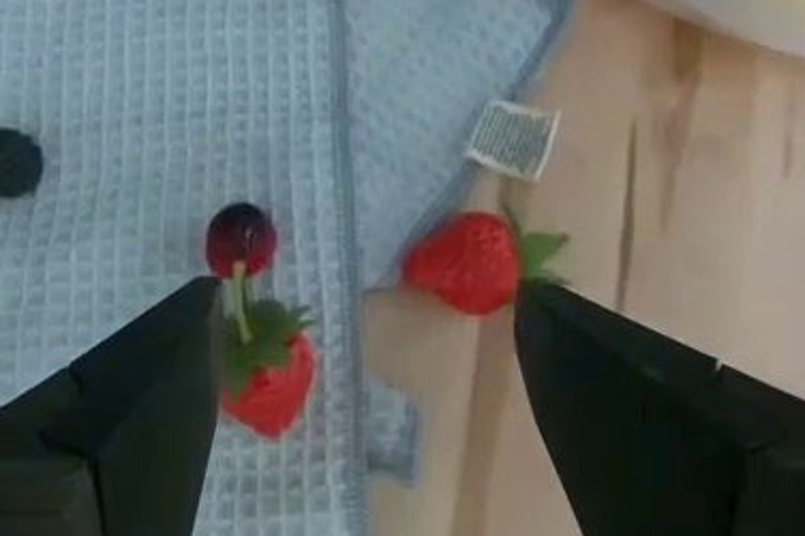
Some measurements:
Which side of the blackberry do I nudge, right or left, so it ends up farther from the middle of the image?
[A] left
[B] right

[B]

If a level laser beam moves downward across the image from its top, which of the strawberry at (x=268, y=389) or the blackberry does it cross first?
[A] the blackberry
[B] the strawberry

[A]

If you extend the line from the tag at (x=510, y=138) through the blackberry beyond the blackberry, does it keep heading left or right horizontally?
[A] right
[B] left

[B]

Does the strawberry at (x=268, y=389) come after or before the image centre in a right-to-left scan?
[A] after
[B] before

[A]

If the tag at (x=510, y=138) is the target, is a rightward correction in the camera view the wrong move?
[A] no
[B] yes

[A]

